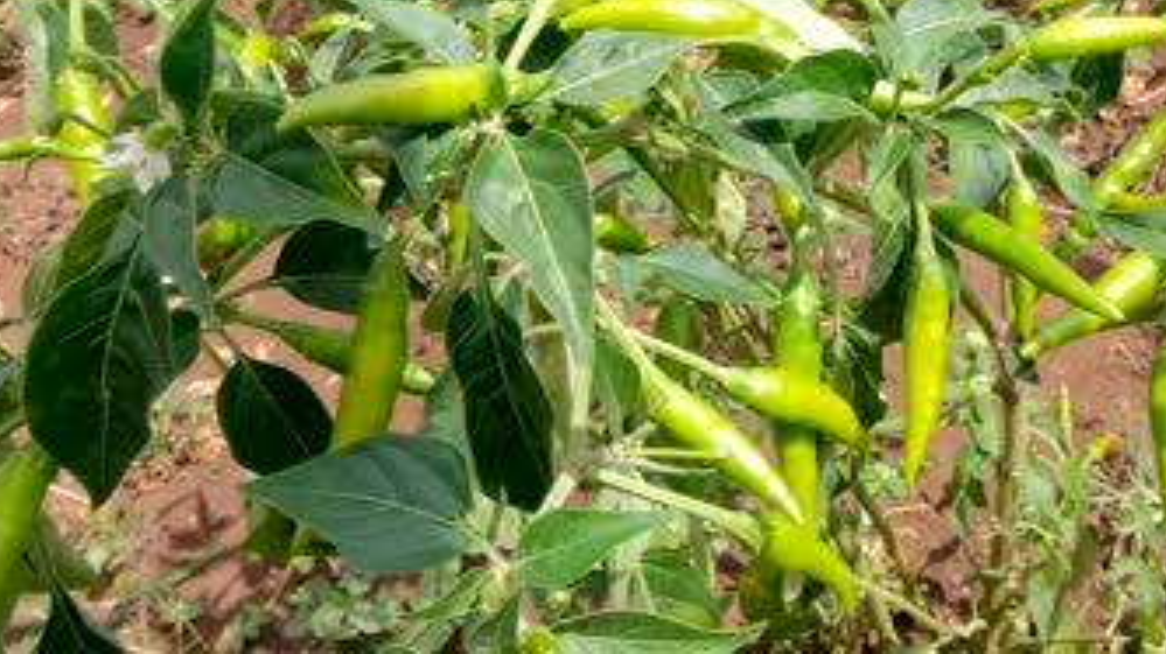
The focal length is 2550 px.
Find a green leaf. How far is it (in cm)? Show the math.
Pixel: (544, 236)
Opposite edges: (516, 138), (583, 424)
Size in the image = √((583 - 516)² + (424 - 138)²) = 294 px
Real size ≈ 6.9 cm
Depth = focal length · real size / size in the image = 2550 · 6.9 / 294 = 59.8 cm
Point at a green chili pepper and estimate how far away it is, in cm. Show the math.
Pixel: (922, 344)
Opposite edges: (912, 480), (919, 190)
Size in the image = √((919 - 912)² + (480 - 190)²) = 290 px
Real size ≈ 8.4 cm
Depth = focal length · real size / size in the image = 2550 · 8.4 / 290 = 73.9 cm
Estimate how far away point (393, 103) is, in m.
0.621
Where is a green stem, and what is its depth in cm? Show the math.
Pixel: (684, 505)
Opposite edges: (597, 473), (761, 536)
Size in the image = √((761 - 597)² + (536 - 473)²) = 176 px
Real size ≈ 5.1 cm
Depth = focal length · real size / size in the image = 2550 · 5.1 / 176 = 73.9 cm
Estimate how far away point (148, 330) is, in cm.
64.5
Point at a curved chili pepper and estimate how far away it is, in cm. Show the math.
Pixel: (400, 99)
Opposite edges: (278, 120), (502, 85)
Size in the image = √((502 - 278)² + (120 - 85)²) = 227 px
Real size ≈ 5.5 cm
Depth = focal length · real size / size in the image = 2550 · 5.5 / 227 = 61.8 cm
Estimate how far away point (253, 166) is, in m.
0.636
